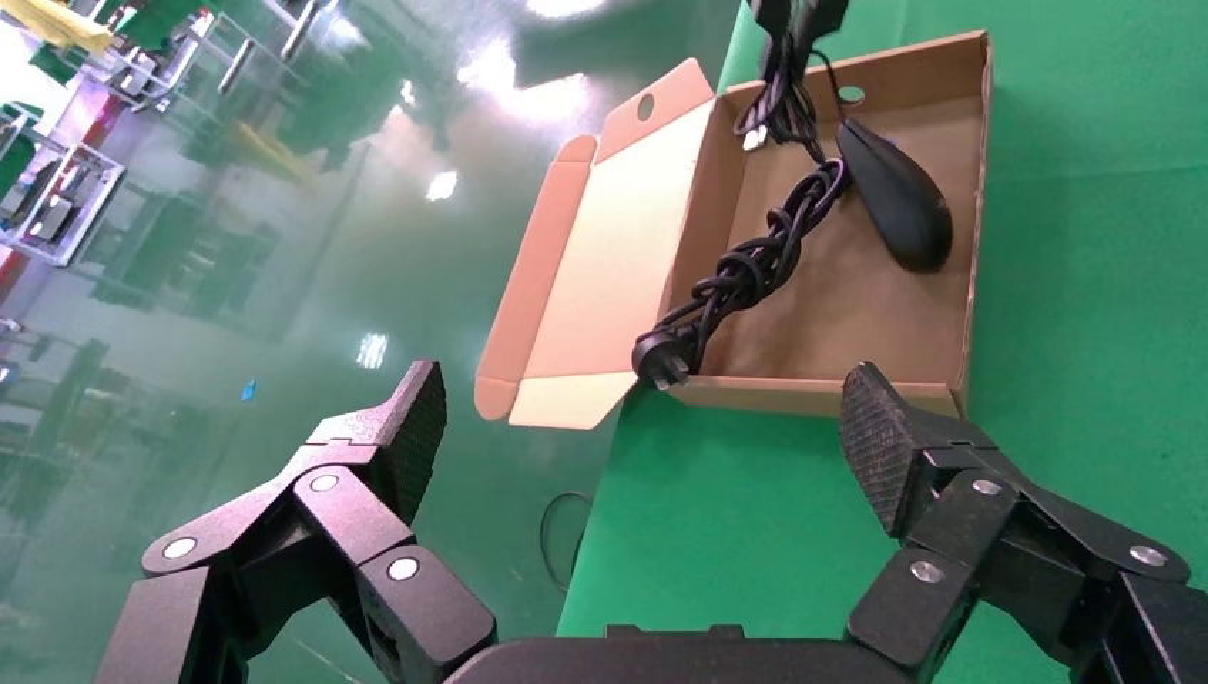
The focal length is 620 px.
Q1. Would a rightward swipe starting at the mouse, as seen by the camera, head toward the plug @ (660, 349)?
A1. no

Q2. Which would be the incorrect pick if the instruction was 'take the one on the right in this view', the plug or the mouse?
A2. the plug

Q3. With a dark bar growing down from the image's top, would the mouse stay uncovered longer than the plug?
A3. no

